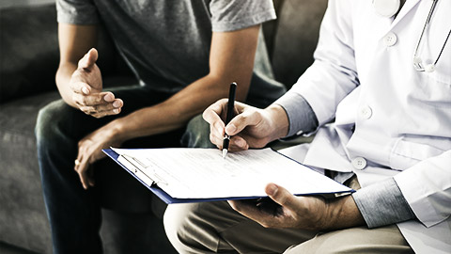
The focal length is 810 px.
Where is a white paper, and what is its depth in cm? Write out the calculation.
Location: (224, 173)
Edge pixels: (120, 160), (349, 190)
Apparent size = sqrt((349 - 120)^2 + (190 - 160)^2) = 231 px
Physical size ≈ 35.7 cm
Distance from the camera = focal length * physical size / apparent size = 810 * 35.7 / 231 = 125.2 cm
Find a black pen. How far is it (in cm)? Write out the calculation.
Location: (229, 117)
Edge pixels: (224, 158), (233, 82)
Apparent size = sqrt((233 - 224)^2 + (158 - 82)^2) = 77 px
Physical size ≈ 12.5 cm
Distance from the camera = focal length * physical size / apparent size = 810 * 12.5 / 77 = 131.5 cm
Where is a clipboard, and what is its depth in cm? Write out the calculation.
Location: (170, 199)
Edge pixels: (102, 150), (350, 192)
Apparent size = sqrt((350 - 102)^2 + (192 - 150)^2) = 252 px
Physical size ≈ 36.9 cm
Distance from the camera = focal length * physical size / apparent size = 810 * 36.9 / 252 = 118.6 cm
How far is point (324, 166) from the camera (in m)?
1.409
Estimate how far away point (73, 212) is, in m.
1.722
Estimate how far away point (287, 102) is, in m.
1.472
